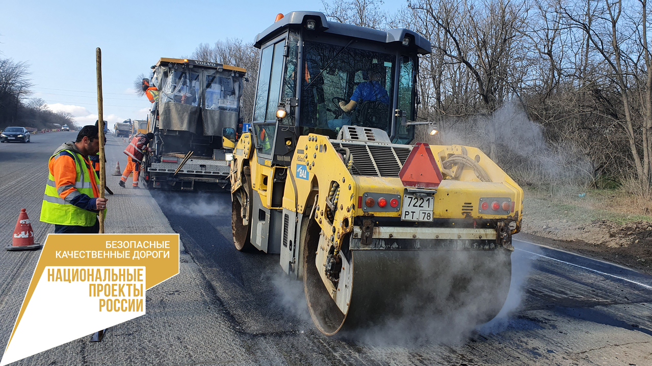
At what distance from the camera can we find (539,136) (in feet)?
45.2

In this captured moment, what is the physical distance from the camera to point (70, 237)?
3.23 meters

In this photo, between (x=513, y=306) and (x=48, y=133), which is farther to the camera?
(x=48, y=133)

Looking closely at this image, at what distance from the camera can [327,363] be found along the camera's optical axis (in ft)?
10.8

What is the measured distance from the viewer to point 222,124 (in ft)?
41.4

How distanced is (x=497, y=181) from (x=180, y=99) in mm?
10048

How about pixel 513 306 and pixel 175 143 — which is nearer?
pixel 513 306

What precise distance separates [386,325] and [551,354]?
1349 millimetres

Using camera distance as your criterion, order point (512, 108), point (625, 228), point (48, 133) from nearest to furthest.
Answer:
point (625, 228), point (512, 108), point (48, 133)

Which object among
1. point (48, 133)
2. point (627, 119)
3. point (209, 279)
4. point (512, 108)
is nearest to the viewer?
point (209, 279)

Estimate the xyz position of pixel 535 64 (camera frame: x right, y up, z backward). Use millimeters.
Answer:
(6404, 3630, -13977)

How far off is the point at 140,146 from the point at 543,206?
1035cm

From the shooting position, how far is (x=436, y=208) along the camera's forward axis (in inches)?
137

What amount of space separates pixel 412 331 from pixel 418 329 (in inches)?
2.0

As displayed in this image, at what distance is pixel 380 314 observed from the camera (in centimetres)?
337

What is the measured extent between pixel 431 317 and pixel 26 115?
85.5 meters

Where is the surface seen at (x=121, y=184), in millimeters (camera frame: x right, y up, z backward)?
(-5315, -40, -11859)

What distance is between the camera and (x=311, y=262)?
163 inches

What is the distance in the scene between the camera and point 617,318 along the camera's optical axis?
14.8 ft

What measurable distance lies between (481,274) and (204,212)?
7.35 metres

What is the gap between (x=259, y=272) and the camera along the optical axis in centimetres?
563

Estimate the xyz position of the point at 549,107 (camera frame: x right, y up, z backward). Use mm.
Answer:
(6641, 2254, -13570)

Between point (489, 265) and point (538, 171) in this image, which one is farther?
point (538, 171)
